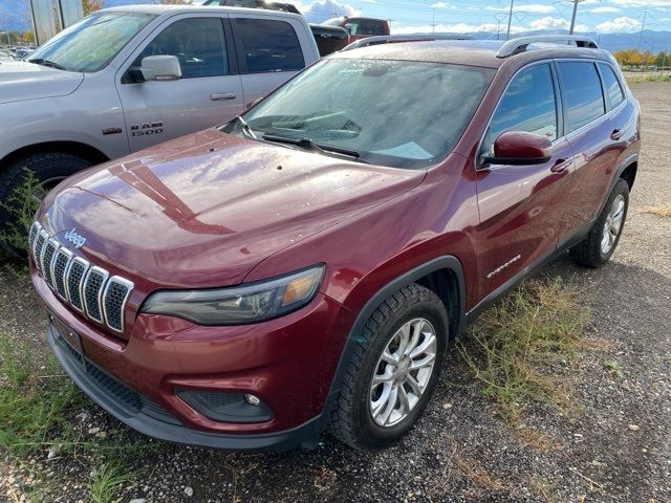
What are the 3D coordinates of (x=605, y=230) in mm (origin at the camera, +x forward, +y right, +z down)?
(4457, 2232, -178)

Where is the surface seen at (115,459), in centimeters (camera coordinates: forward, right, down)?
(233, -95, 90)

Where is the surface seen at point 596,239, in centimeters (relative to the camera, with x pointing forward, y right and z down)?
(433, 209, -10)

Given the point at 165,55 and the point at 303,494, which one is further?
the point at 165,55

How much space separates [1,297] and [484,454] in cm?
320

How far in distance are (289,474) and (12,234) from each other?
9.13ft

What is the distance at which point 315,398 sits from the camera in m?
2.01

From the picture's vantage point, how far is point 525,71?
3.12 m

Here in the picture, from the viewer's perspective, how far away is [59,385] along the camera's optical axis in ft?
9.04

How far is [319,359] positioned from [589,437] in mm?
1554

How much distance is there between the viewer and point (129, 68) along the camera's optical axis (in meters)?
4.23

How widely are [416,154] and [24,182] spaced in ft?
9.09

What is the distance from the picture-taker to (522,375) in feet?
9.84

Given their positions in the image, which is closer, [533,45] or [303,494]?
[303,494]

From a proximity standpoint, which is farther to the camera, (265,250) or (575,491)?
(575,491)

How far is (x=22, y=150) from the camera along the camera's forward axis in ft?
12.3

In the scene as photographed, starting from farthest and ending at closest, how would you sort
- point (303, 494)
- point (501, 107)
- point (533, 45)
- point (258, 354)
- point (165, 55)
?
point (165, 55) > point (533, 45) > point (501, 107) > point (303, 494) > point (258, 354)

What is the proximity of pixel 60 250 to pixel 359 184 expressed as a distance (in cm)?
126

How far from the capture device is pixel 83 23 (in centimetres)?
491

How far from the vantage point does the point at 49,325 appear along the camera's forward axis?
258 cm

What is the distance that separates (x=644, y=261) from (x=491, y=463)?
3.41m

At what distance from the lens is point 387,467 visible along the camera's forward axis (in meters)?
2.38

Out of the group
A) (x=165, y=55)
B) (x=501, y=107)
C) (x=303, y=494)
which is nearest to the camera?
(x=303, y=494)
